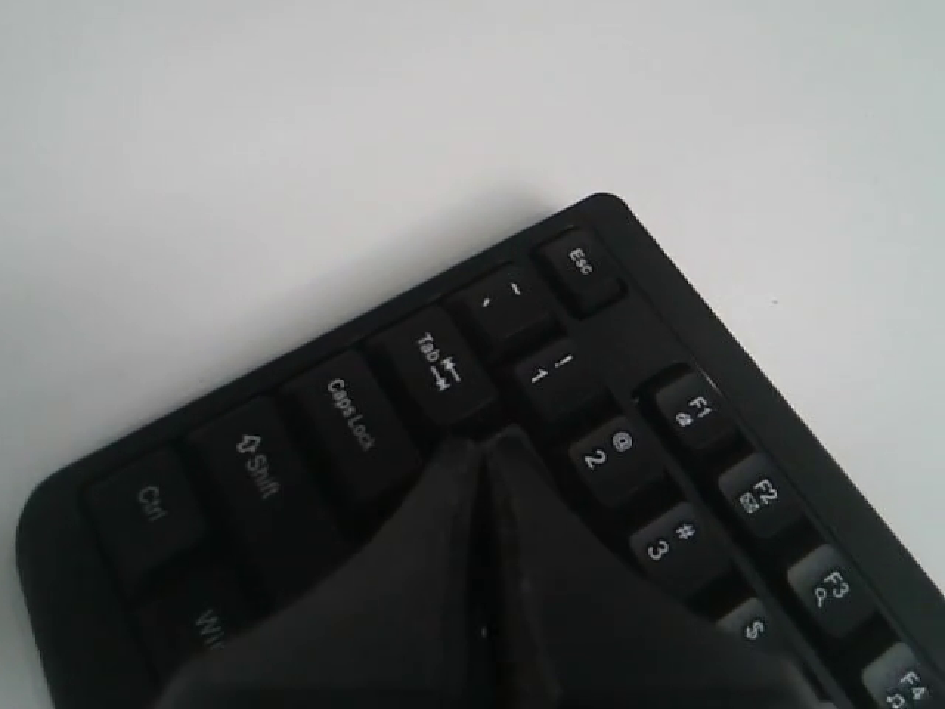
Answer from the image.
* **the keyboard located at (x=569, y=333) along-axis offset from the fingertips:** 3.8 centimeters
* **shift to point the fingers at the keyboard:** 1.9 centimeters to the right, then 2.0 centimeters up
